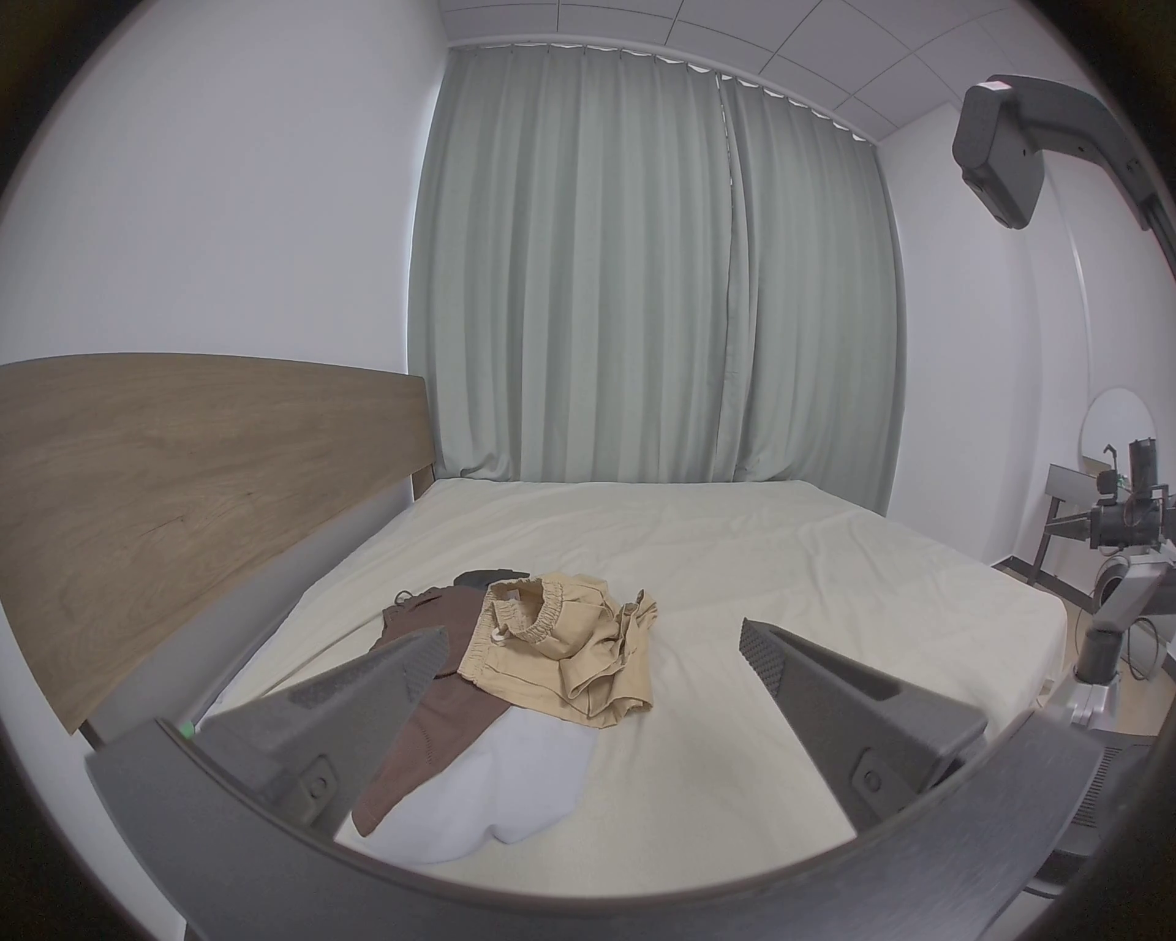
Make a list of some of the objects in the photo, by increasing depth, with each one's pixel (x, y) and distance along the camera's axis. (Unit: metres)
- brown garment: [453, 712]; 0.301 m
- black garment: [481, 579]; 0.577 m
- light grey garment: [571, 255]; 1.234 m
- grey-green curtain: [625, 266]; 1.283 m

